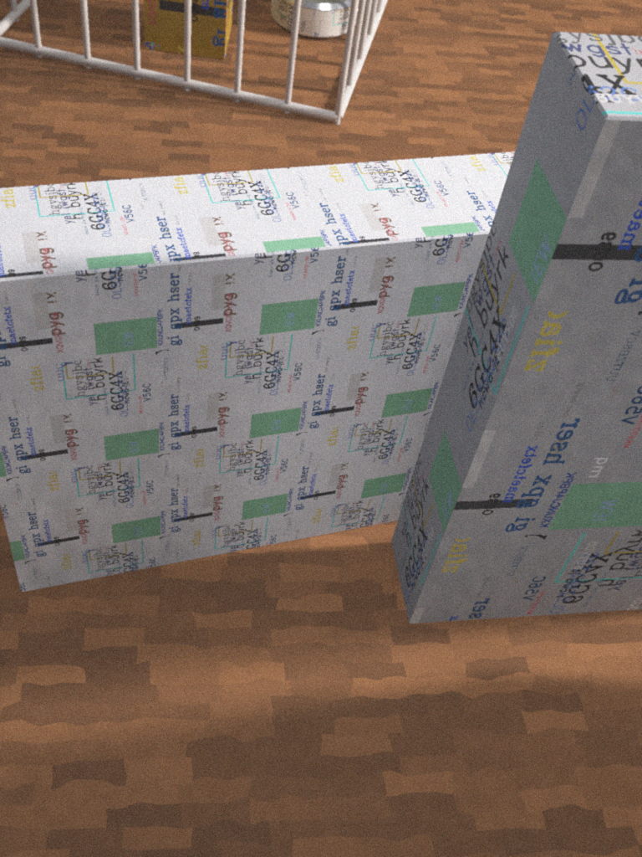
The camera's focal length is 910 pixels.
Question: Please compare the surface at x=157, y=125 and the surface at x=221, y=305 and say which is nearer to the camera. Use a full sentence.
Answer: Of the surface at x=157, y=125 and the surface at x=221, y=305, the one in front from the camera's view is the surface at x=221, y=305.

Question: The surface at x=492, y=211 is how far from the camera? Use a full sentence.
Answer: The z-distance from the camera to the surface at x=492, y=211 is 38.1 cm.

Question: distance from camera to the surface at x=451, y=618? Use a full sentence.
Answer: The image puts the surface at x=451, y=618 at a depth of 48.2 cm.

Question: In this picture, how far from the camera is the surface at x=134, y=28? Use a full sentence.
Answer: The distance between the camera and the surface at x=134, y=28 comes out to 76.9 cm.

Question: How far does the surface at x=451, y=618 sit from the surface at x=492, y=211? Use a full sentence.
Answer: The distance of the surface at x=492, y=211 from the surface at x=451, y=618 is about 21.5 cm.

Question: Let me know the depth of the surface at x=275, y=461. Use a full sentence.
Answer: From where the picture was taken, the surface at x=275, y=461 is about 44.6 cm away.

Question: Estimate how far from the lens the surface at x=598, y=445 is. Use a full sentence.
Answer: Along the camera's viewing axis, the surface at x=598, y=445 is 38.2 cm out.

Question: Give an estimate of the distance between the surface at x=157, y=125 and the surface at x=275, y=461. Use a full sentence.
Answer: The estimated distance from the surface at x=275, y=461 to the surface at x=157, y=125 is 42.9 cm.

